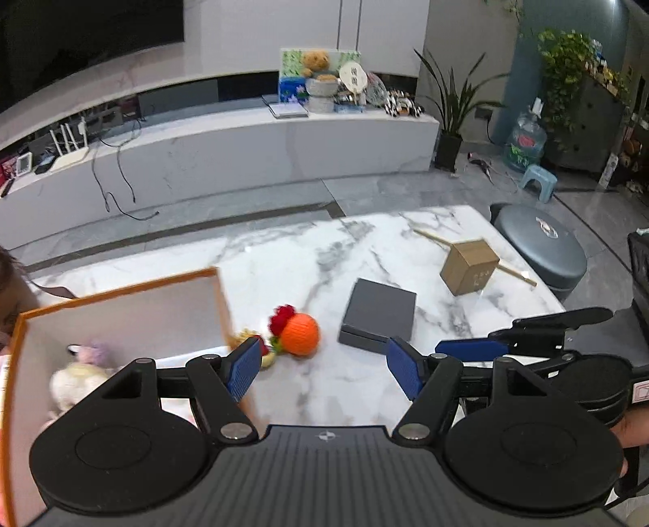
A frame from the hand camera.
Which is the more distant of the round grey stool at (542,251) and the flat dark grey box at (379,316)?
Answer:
the round grey stool
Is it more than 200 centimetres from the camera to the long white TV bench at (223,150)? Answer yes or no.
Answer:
no
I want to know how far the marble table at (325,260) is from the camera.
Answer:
41.5 centimetres
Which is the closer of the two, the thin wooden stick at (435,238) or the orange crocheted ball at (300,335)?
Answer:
the orange crocheted ball
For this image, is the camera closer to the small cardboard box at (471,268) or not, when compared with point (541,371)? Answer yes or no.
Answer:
no
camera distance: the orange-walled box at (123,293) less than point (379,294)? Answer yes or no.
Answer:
yes
